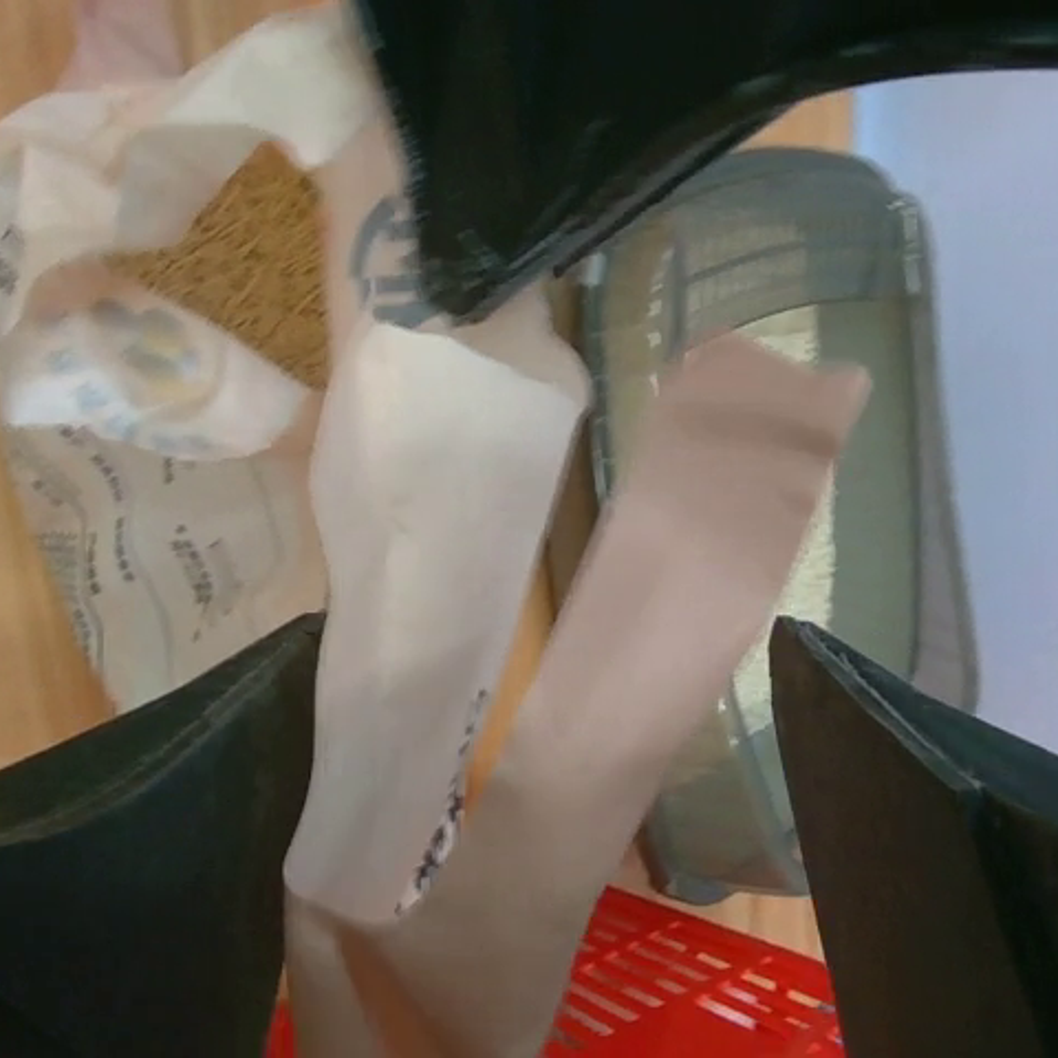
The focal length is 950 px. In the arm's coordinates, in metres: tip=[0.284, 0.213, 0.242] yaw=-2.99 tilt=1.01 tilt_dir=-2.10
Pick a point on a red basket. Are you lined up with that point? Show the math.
Red basket: at (684, 990)
Going straight down, the gripper lands at: (56, 504)
Error right in the image ~ 0.190 m
Error up in the image ~ -0.214 m
Image right, in the arm's axes = (cos(yaw), sin(yaw)) = (cos(-2.99), sin(-2.99)) = (-0.989, -0.151)
Image up, in the arm's axes = (-sin(yaw), cos(yaw)) = (0.151, -0.989)
Move = error right * image right + error up * image up = 0.190 * (-0.989, -0.151) + (-0.214) * (0.151, -0.989) = (-0.220, 0.183) m
New position = tip + move = (0.284, 0.213) + (-0.220, 0.183) = (0.064, 0.396) m
Distance to move = sqrt((-0.220)**2 + 0.183**2) = 0.286 m
Lined up (within 0.02 m)? 0.286 >= 0.02, so no
